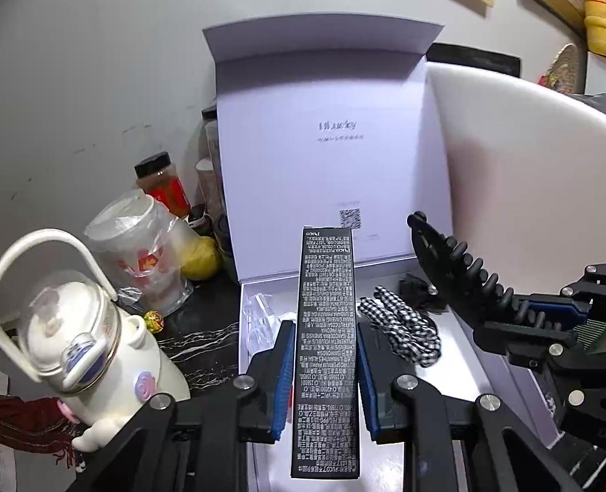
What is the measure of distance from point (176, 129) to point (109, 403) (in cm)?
39.0

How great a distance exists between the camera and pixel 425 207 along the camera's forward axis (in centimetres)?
25.8

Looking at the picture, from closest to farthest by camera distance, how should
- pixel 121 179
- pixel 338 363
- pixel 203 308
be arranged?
pixel 338 363, pixel 203 308, pixel 121 179

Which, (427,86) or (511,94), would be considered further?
(427,86)

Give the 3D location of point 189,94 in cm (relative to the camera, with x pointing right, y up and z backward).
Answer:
(-17.7, 23.3, -35.5)

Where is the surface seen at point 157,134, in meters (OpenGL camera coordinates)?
(-0.235, 0.179, -0.374)

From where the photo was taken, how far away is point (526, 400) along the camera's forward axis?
0.472 feet

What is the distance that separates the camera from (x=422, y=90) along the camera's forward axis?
24.0 centimetres

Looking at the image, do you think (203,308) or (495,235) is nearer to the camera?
(495,235)

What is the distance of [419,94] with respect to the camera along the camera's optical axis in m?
0.24

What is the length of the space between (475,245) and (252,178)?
9.25 inches

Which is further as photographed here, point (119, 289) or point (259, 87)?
point (119, 289)

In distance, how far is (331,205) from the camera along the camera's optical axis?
25.3 centimetres

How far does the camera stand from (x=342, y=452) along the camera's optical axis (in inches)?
3.14

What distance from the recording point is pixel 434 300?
0.26 m

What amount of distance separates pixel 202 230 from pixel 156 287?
0.478ft

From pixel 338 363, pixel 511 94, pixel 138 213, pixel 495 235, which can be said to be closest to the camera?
pixel 338 363

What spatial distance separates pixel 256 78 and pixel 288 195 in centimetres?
12.4

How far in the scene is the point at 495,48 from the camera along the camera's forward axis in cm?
32.7

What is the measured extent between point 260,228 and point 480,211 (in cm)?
21.6

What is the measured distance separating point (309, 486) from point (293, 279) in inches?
7.43

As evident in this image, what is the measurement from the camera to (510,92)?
0.15 metres

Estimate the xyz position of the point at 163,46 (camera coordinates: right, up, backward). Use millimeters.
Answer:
(-214, 299, -296)
